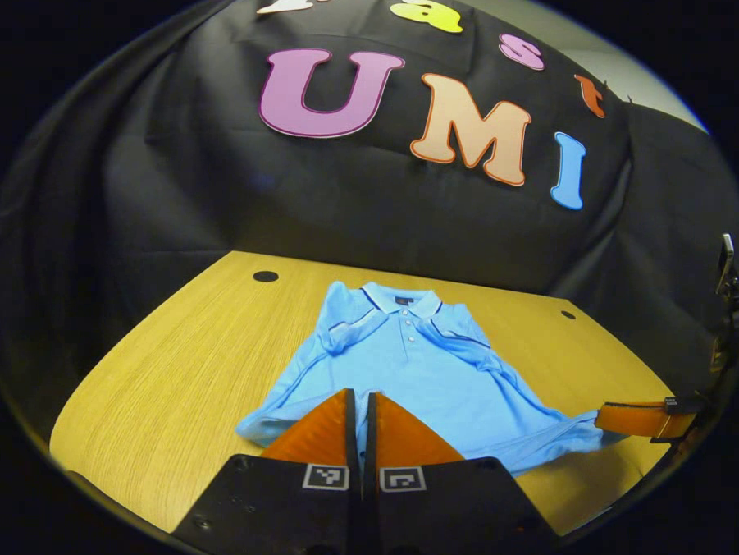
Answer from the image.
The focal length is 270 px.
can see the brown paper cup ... 0.
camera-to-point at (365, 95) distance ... 44.8 cm.
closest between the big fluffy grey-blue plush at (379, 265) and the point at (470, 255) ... Not in the image.
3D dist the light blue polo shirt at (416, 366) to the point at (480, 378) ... 9.2 cm.
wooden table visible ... 1.
